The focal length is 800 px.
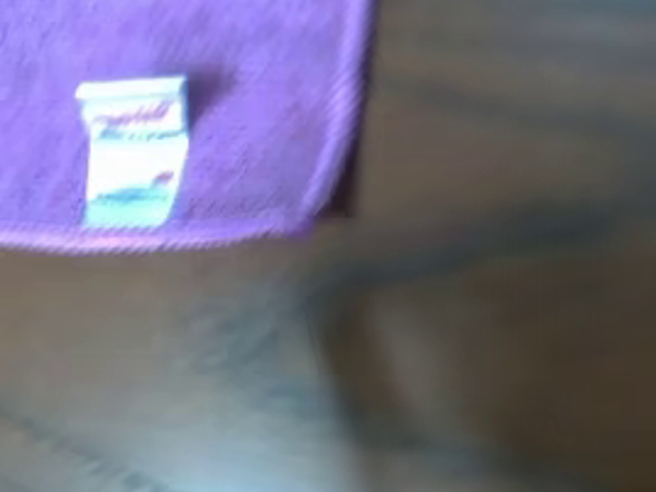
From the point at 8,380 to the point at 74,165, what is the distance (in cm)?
5.0

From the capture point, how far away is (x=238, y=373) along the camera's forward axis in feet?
0.524

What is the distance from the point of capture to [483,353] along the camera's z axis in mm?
147

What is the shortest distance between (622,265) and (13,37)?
0.142 m

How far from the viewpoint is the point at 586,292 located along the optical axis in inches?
5.62

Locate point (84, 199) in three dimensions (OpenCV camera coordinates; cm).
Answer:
(-5.3, -1.0, 17.0)

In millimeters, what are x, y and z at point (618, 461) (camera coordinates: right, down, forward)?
(49, 36, 138)

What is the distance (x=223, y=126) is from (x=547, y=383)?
80 millimetres

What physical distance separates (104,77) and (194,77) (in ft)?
0.073

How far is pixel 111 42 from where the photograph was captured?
17.4cm

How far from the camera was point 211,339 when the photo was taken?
16.2cm

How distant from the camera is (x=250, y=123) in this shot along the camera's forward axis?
16.3 centimetres

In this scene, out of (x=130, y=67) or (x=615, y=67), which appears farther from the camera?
(x=130, y=67)

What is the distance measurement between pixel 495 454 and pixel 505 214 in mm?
43

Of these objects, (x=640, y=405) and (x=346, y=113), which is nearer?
(x=640, y=405)

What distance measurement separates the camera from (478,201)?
150 millimetres

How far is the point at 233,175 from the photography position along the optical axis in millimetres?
161

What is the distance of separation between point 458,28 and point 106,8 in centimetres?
7.9

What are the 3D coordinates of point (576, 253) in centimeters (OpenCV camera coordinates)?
(4.4, 0.1, 14.4)

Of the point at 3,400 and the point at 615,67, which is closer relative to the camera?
the point at 615,67

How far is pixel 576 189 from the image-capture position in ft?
0.478
